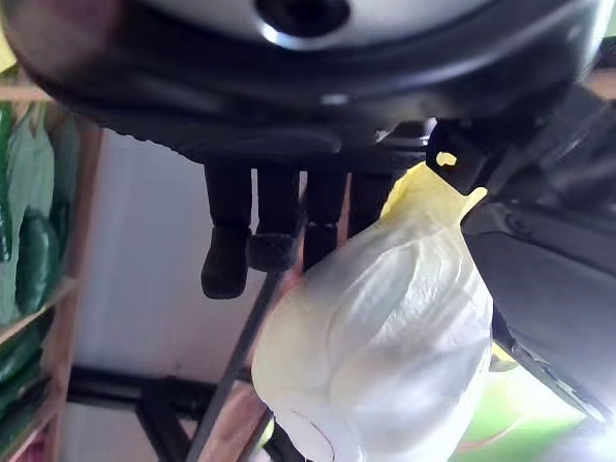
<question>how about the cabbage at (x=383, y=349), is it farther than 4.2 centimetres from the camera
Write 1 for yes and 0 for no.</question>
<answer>1</answer>
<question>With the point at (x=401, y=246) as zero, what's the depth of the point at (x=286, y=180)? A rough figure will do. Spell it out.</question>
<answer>three centimetres</answer>
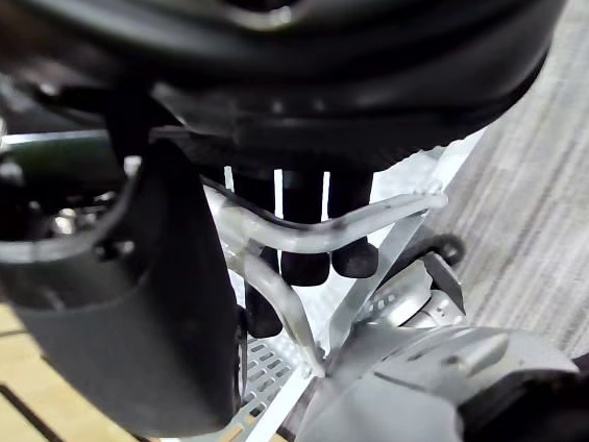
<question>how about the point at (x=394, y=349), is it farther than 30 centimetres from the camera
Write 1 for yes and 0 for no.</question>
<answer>0</answer>
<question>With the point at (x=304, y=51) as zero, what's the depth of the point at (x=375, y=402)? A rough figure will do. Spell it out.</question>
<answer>eight centimetres</answer>
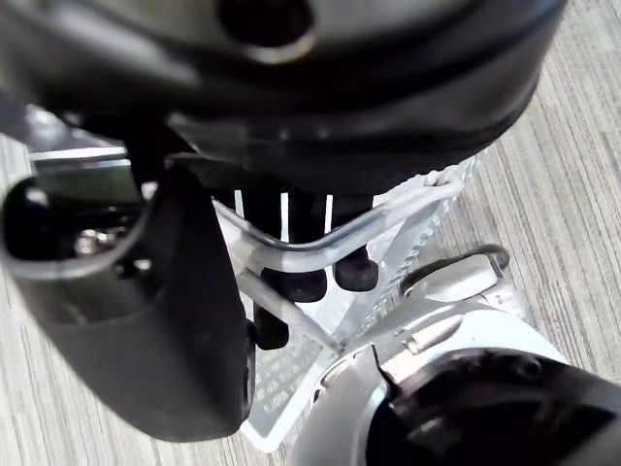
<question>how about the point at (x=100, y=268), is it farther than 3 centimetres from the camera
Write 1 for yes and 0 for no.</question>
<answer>1</answer>
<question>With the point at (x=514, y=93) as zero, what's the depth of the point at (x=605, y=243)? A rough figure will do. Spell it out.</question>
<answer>forty centimetres</answer>
